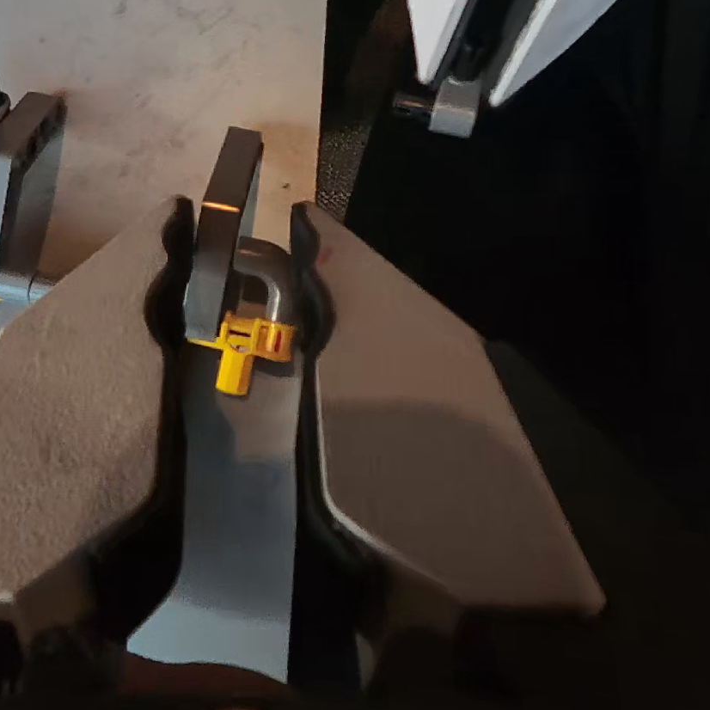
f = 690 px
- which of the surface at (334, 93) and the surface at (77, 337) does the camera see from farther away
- The surface at (334, 93).
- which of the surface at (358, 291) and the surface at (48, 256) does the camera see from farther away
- The surface at (48, 256).
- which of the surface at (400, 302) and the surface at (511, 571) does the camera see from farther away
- The surface at (400, 302).
